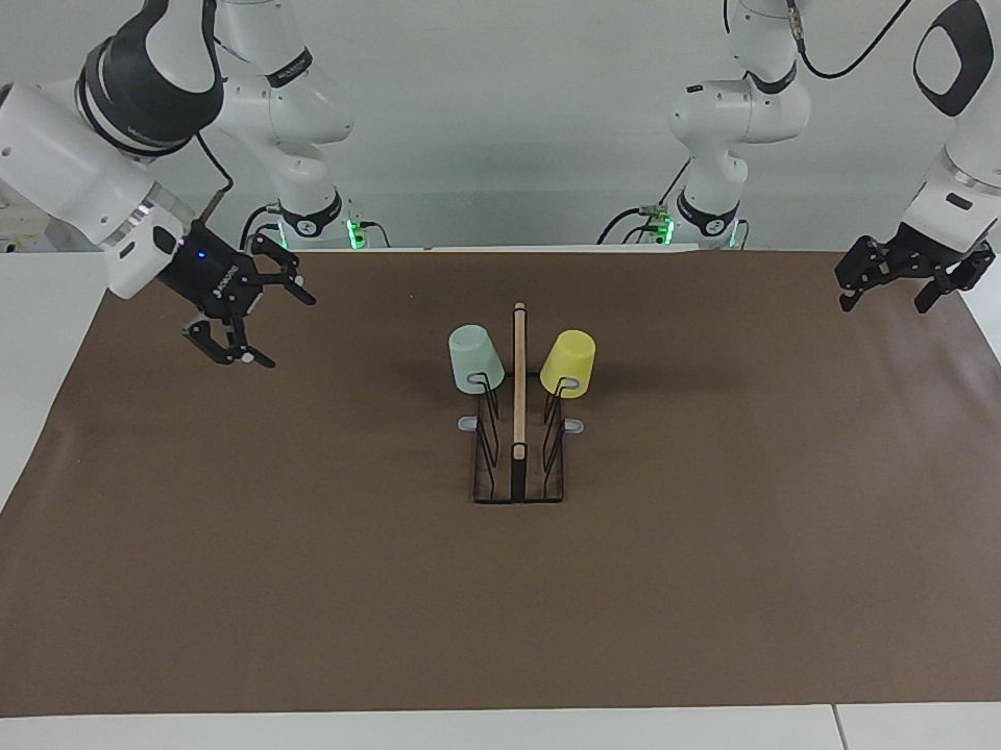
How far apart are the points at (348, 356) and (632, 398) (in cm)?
48.4
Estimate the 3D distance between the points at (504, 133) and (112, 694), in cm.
149.7
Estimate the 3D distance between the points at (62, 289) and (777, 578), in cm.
129.9
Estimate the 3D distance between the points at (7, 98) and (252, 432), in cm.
56.3
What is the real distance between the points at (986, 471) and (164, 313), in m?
1.387
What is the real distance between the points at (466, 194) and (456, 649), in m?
1.410
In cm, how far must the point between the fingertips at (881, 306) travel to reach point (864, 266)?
10.4
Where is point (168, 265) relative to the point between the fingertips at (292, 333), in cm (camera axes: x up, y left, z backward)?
5.3, 5.6, 17.5
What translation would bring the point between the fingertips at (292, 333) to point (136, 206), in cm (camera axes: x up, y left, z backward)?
11.1, 9.3, 16.4
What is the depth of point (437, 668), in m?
0.809
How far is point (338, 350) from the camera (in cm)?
110.1
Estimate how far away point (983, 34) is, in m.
0.547
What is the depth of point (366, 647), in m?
0.824
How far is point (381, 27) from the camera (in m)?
1.497
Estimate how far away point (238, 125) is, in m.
1.099
